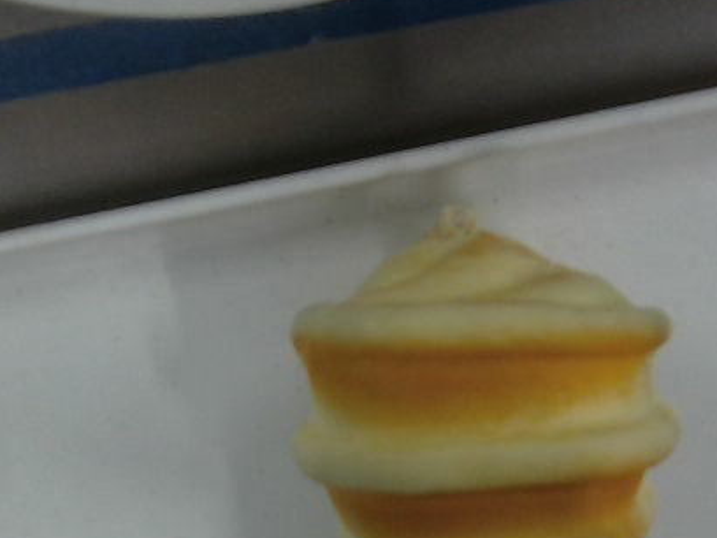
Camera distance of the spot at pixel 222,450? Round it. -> 17 centimetres
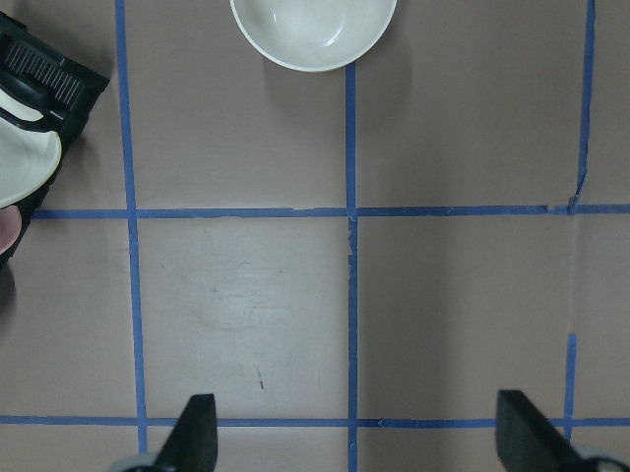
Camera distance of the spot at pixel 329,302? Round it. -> 50 centimetres
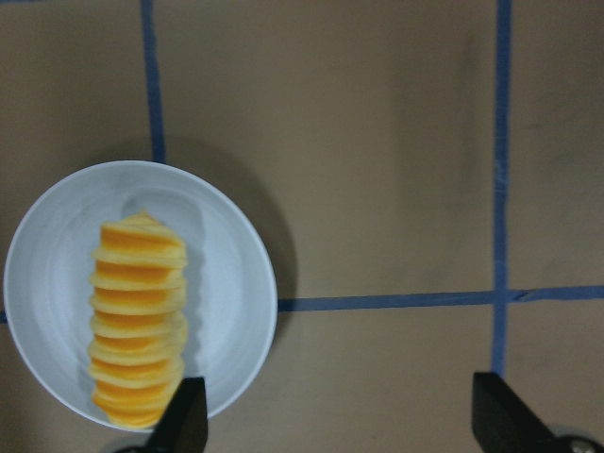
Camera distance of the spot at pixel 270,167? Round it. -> 32 centimetres
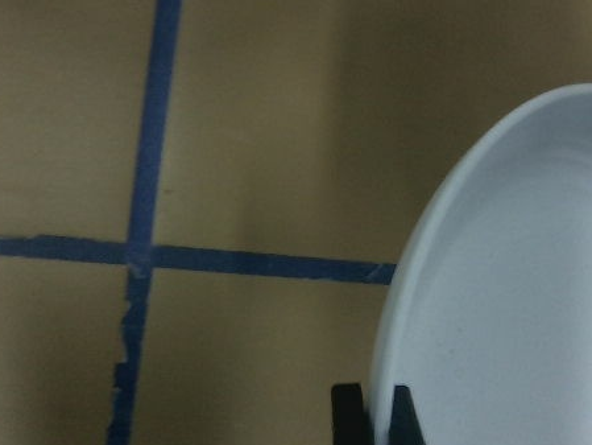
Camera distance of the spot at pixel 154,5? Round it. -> 25 centimetres
